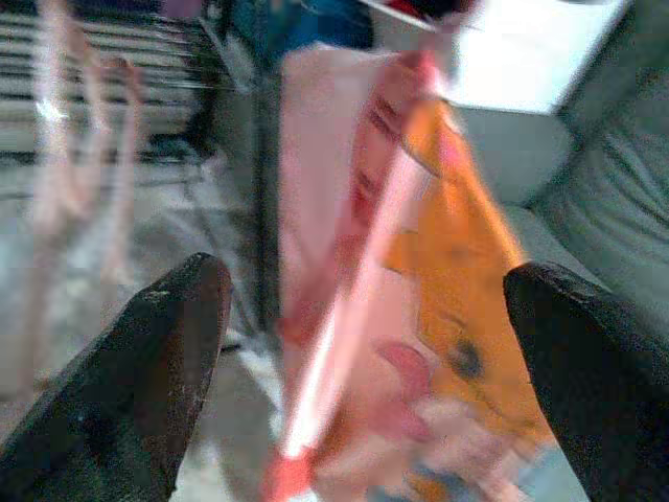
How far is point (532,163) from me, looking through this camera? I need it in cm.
~94.8 centimeters
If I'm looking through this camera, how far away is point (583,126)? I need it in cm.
~96.3 centimeters
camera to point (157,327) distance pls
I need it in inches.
~2.7 inches
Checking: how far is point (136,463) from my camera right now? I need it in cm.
~6.2 centimeters
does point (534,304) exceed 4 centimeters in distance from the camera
Yes
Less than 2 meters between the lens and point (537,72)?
Yes
